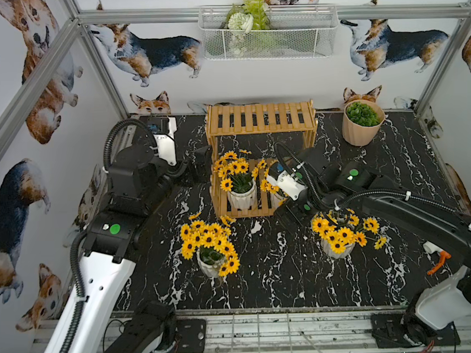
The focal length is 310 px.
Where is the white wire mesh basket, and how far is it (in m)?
(305, 31), 0.860 m
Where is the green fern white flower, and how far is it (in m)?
(252, 14), 0.835 m
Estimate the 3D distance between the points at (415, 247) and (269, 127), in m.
0.548
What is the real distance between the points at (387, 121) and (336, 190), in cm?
77.5
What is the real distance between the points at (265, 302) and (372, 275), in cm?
29.8
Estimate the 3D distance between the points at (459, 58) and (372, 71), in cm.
27.4
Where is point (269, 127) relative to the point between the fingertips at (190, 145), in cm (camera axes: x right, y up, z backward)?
17.9, 4.4, -13.6
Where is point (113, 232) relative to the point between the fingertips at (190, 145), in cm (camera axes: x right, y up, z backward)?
-6.1, -12.5, 22.8
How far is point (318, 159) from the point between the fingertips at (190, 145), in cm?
28.3
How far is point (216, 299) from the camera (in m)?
0.812
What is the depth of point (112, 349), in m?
0.539
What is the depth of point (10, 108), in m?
0.678
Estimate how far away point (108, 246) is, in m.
0.450
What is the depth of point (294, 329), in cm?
76.5
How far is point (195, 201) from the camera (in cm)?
99.9
